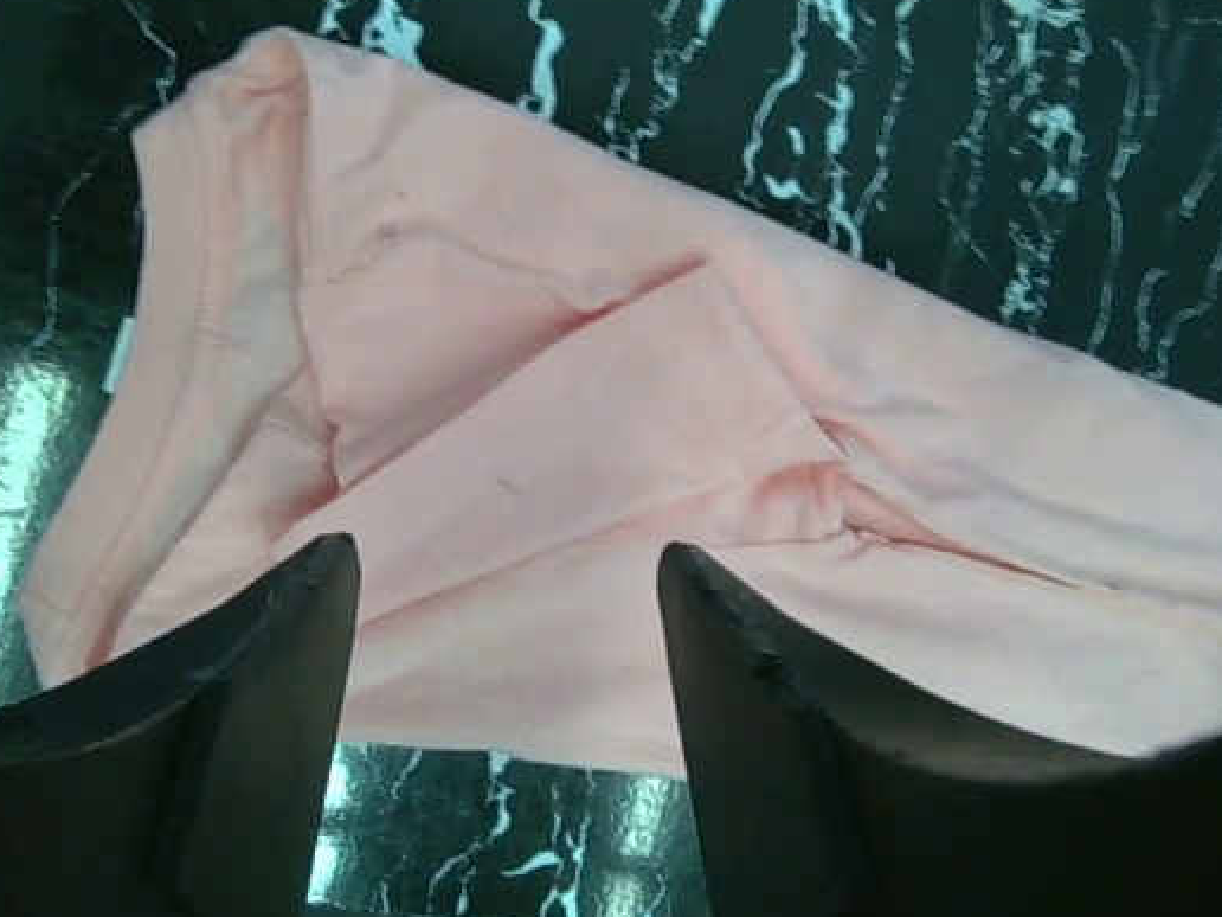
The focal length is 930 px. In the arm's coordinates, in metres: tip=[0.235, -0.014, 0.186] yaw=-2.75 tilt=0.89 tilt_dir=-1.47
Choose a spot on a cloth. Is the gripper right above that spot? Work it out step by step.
Cloth: at (446, 332)
Where the gripper would land: (353, 496)
Gap right in the image ≈ 0.033 m
Gap up in the image ≈ 0.054 m
Image right, in the arm's axes = (cos(yaw), sin(yaw)) = (cos(-2.75), sin(-2.75)) = (-0.924, -0.382)
Image up, in the arm's axes = (-sin(yaw), cos(yaw)) = (0.382, -0.924)
Move = gap right × image right + gap up × image up = 0.033 × (-0.924, -0.382) + 0.054 × (0.382, -0.924) = (-0.010, -0.063) m
Goal = tip + move = (0.235, -0.014) + (-0.010, -0.063) = (0.225, -0.077) m
Length of the move = √((-0.010)² + (-0.063)²) = 0.064 m
Lined up (within 0.02 m)? 0.064 ≥ 0.02, so no
